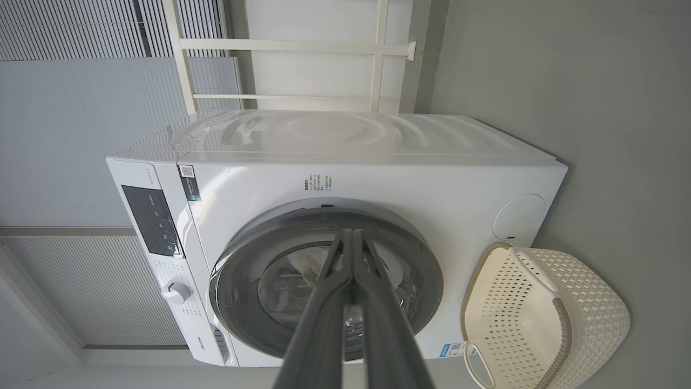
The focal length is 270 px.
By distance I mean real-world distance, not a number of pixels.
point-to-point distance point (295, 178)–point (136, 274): 1610 millimetres
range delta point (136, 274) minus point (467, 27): 667 millimetres
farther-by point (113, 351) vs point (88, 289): 265 millimetres
